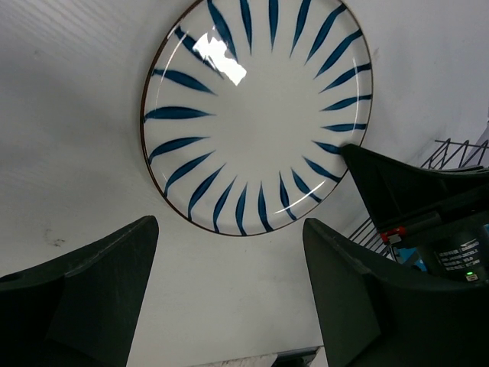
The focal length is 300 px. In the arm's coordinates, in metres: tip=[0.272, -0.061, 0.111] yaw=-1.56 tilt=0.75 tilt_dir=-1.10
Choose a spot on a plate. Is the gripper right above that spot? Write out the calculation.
Plate: at (258, 87)
Going straight down, the gripper lands at: (149, 157)
Error right in the image ≈ 0.089 m
Error up in the image ≈ 0.036 m
Image right, in the arm's axes = (cos(yaw), sin(yaw)) = (cos(-1.56), sin(-1.56)) = (0.011, -1.000)
Image up, in the arm's axes = (-sin(yaw), cos(yaw)) = (1.000, 0.011)
Move = error right · image right + error up · image up = 0.089 · (0.011, -1.000) + 0.036 · (1.000, 0.011) = (0.037, -0.089) m
Goal = tip + move = (0.272, -0.061) + (0.037, -0.089) = (0.309, -0.150) m
Length of the move = √(0.037² + (-0.089)²) = 0.096 m
Lined up (within 0.02 m)? 0.096 ≥ 0.02, so no
